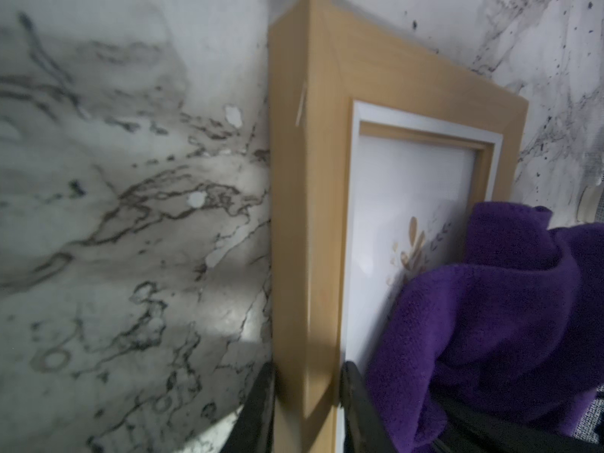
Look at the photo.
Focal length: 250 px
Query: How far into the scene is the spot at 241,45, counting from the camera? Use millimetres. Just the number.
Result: 66
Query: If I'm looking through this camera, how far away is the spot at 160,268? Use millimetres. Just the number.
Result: 65
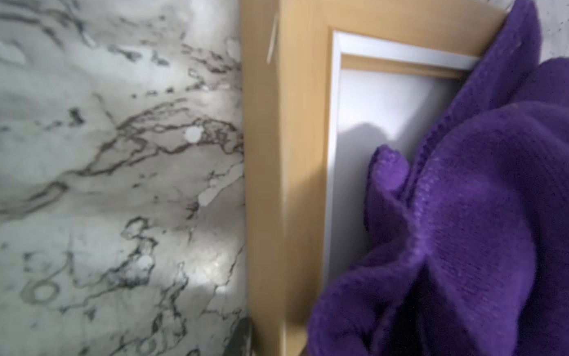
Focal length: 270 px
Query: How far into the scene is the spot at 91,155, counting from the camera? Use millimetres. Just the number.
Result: 60
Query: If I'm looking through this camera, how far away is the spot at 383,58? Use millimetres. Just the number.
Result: 85
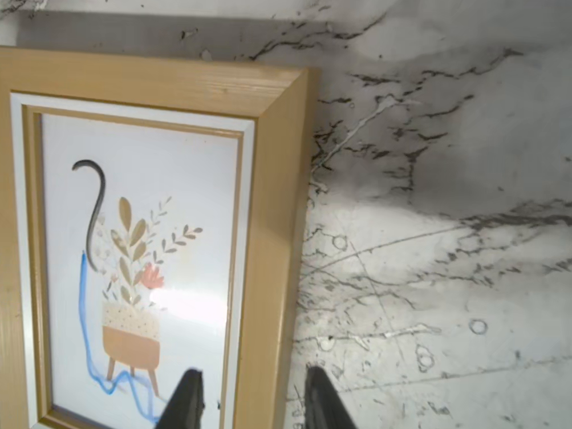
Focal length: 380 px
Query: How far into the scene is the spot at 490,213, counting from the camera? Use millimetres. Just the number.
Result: 131
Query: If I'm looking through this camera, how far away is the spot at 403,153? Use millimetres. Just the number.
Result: 133
